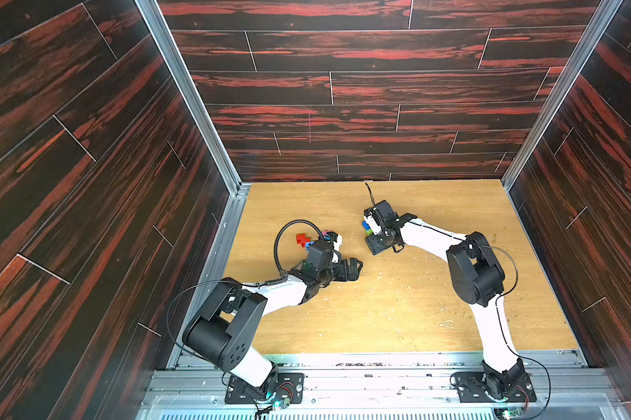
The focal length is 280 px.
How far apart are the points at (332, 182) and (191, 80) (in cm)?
61.4
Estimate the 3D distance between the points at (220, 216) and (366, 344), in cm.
77.9
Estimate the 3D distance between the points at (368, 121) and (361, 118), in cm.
2.8
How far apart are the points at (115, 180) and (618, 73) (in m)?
1.247
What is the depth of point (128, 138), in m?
0.689
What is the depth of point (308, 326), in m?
0.862
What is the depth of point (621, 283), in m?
0.715
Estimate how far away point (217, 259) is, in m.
1.031
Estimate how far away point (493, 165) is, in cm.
119.2
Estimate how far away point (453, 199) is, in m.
1.182
